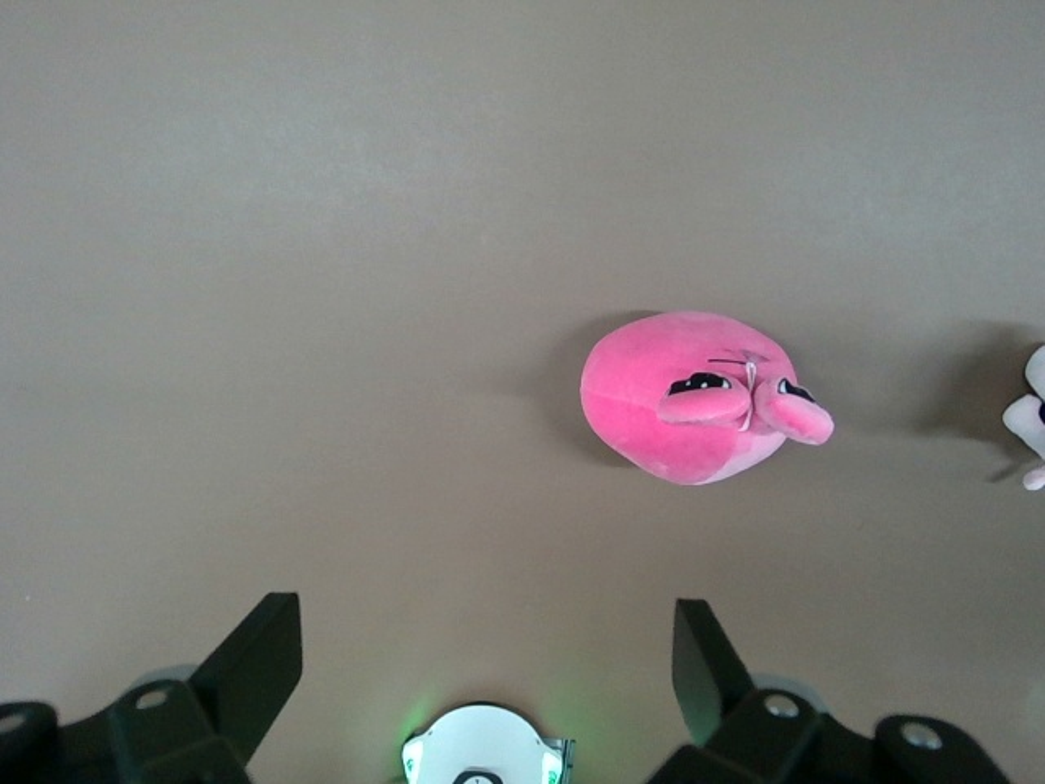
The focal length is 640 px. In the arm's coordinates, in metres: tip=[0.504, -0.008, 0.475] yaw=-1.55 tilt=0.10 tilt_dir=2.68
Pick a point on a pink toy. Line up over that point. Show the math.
Pink toy: pixel (694, 396)
Spot straight below the gripper: (537, 381)
Error right in the image ≈ 0.113 m
Error up in the image ≈ 0.014 m, ignoring height (the point only appears below the landing spot because of the viewpoint)
Image right, in the arm's axes = (cos(yaw), sin(yaw)) = (cos(-1.55), sin(-1.55)) = (0.021, -1.000)
Image up, in the arm's axes = (-sin(yaw), cos(yaw)) = (1.000, 0.021)
Move = error right × image right + error up × image up = 0.113 × (0.021, -1.000) + 0.014 × (1.000, 0.021) = (0.016, -0.113) m
New position = tip + move = (0.504, -0.008) + (0.016, -0.113) = (0.520, -0.121) m
Length of the move = √(0.016² + (-0.113)²) = 0.114 m
Lined up already (within 0.02 m)? 0.114 ≥ 0.02, so no
